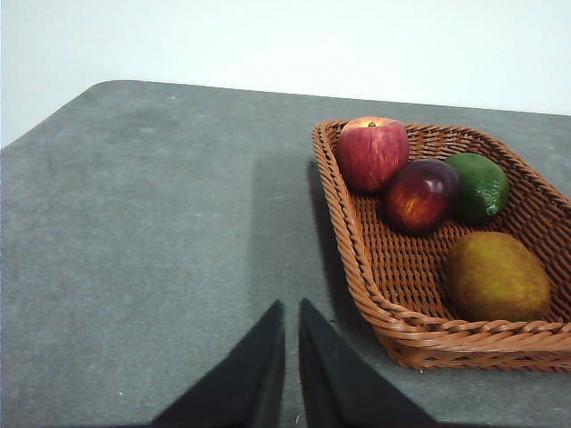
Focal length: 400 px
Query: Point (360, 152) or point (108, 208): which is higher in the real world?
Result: Point (360, 152)
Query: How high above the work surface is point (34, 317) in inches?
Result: 0.0 inches
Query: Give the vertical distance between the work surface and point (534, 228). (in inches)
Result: 1.4 inches
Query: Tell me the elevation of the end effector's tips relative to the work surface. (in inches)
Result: 4.5 inches
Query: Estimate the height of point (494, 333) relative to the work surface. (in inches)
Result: 2.3 inches
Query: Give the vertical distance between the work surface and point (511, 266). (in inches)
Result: 2.1 inches
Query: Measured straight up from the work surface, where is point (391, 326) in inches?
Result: 2.3 inches
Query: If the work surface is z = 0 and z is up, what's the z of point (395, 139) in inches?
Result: 2.8 inches
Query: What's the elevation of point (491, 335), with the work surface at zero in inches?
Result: 2.3 inches
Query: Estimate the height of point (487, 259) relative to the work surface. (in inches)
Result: 2.1 inches
